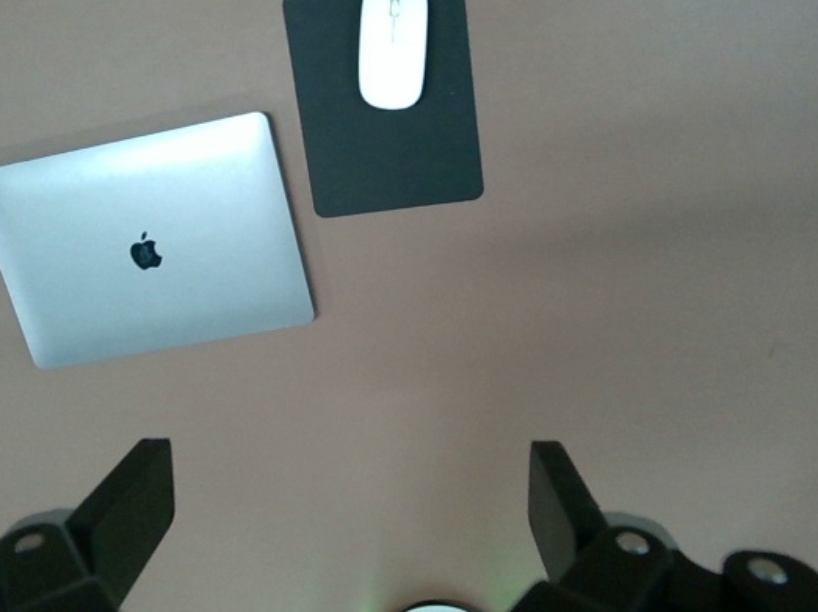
Which horizontal and vertical shift centers the end effector on the white mouse located at <394, 39>? Roughly is fine. Write numbers in words. Answer: Fourteen millimetres right, two hundred seven millimetres up.
Along the line the hand is pointing, how far ahead of the fingertips does the white mouse located at <394, 39> lie? Roughly is fine. Write numbers in words. Answer: Three hundred eighty-seven millimetres.
